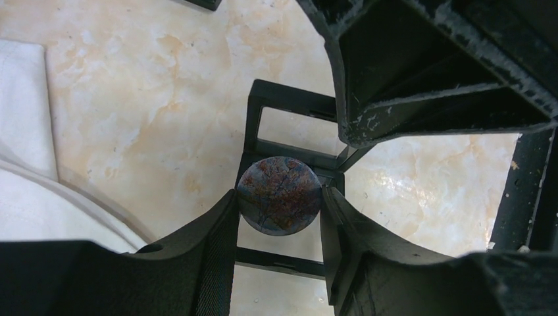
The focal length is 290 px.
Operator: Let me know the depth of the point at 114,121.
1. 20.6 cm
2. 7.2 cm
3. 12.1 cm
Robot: 1
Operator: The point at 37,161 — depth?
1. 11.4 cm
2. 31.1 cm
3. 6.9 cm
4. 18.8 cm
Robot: 4
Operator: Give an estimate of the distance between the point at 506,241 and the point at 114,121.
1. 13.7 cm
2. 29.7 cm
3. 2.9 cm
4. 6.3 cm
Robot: 2
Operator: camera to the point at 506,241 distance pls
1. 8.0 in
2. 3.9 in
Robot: 1
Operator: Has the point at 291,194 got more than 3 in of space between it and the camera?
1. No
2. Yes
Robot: 2
